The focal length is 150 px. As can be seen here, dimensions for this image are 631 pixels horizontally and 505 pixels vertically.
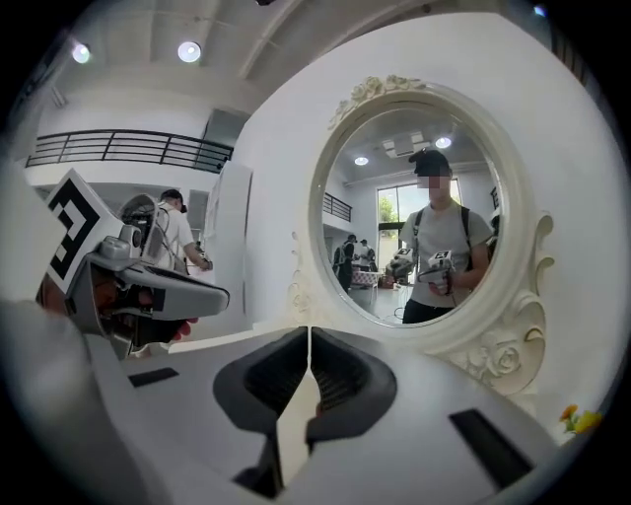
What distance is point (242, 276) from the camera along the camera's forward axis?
121.9cm

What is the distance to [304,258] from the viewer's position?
44.5 cm

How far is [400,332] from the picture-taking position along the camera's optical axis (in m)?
0.25

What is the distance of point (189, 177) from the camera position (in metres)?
2.25

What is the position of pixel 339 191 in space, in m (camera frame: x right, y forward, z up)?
(0.080, 0.418, 0.190)

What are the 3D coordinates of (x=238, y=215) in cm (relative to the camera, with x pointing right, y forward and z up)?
(-64.9, 118.9, 34.9)

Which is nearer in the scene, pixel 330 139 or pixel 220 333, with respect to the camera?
pixel 330 139

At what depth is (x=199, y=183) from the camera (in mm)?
2390

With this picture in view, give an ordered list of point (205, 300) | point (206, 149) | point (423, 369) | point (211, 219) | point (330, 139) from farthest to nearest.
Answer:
point (206, 149), point (211, 219), point (330, 139), point (423, 369), point (205, 300)

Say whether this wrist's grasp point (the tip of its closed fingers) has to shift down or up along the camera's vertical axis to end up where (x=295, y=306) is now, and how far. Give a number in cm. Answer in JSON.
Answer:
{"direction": "down", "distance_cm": 11.2}

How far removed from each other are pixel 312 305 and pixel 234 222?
3.575 ft

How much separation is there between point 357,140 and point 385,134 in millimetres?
86

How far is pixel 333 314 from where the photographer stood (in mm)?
360

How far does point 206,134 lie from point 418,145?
13.851ft

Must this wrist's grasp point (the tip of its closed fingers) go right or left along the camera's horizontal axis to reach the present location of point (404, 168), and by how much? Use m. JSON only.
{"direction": "right", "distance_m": 0.220}

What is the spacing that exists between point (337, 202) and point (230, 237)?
106.2 centimetres

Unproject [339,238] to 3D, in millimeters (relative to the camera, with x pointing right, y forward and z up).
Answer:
(77, 416, 50)

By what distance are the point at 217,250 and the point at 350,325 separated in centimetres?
117.5

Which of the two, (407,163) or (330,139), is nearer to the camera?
(407,163)

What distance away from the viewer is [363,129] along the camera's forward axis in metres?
0.34

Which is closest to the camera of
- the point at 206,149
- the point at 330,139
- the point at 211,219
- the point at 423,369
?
the point at 423,369

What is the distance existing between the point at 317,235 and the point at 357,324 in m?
0.27

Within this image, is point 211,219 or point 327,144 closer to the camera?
point 327,144

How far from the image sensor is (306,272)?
44.5 centimetres

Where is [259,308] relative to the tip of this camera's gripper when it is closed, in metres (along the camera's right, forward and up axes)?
(-0.363, 0.869, -0.315)

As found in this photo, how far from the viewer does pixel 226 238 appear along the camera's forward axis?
1.13 meters

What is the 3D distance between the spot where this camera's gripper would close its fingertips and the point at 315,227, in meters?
0.37
